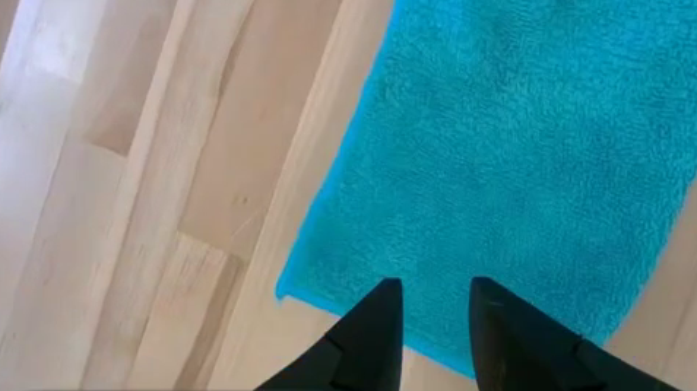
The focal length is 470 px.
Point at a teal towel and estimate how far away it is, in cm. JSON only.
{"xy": [560, 67], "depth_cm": 19.7}
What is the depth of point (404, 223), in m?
0.215
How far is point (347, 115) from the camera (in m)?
0.225
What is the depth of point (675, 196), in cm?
18.5
